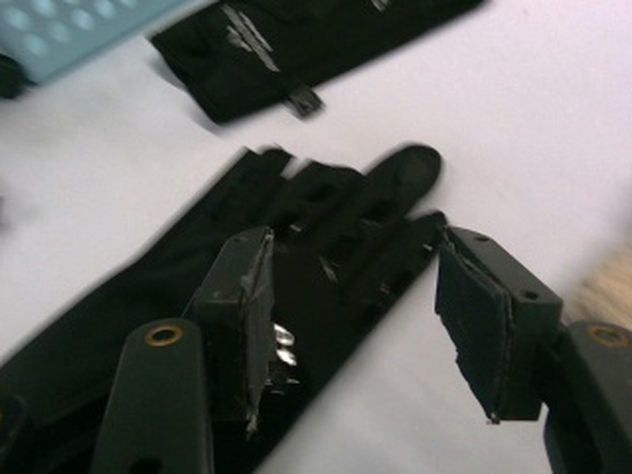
Estimate the distance that separates the spot at (380,220) and the spot at (397,336). Report lengths in cm. Return JSON. Answer: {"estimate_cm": 4.5}
Estimate the distance that separates the spot at (557,409) and the spot at (397,311). Report lengths in cm. Return JSON. Answer: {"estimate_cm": 9.5}
Estimate the distance that separates the spot at (342,135) and the spot at (265,409). Report lengths in cm. Return JSON. Answer: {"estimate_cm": 13.4}
Compute the depth of the spot at (38,243) in camera coordinates. Report lengths in cm. Return JSON. Answer: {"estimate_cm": 19.4}
Under 10 cm from the camera, the spot at (342,135)? Return JSON. Answer: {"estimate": false}
Which is farther from the spot the photo was taken from, the spot at (397,311) or the spot at (265,409)? Return JSON. Answer: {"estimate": "spot at (397,311)"}
Need depth of the spot at (397,336) from the camera. Report lengths in cm. Return JSON. Answer: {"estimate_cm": 15.6}
What distance is the spot at (380,220) from the camera at, in cm? Return JSON. Answer: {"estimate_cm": 17.0}
